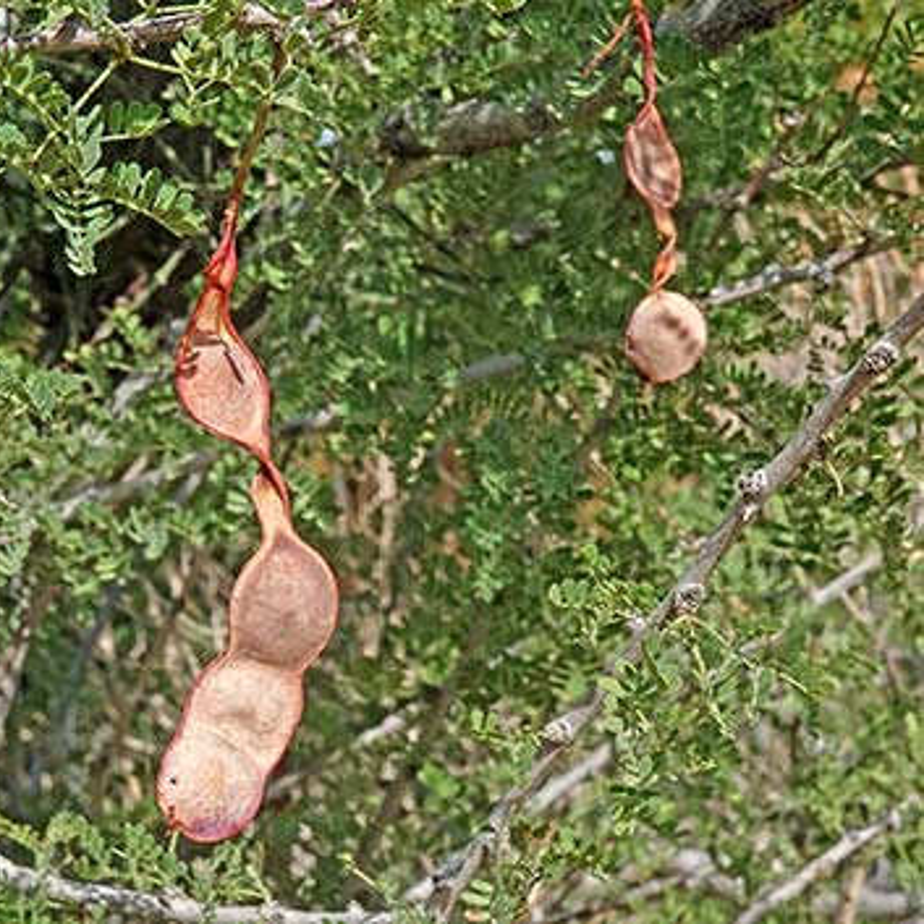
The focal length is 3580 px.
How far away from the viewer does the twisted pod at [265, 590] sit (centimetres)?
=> 56 cm
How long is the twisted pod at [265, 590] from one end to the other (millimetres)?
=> 123 mm
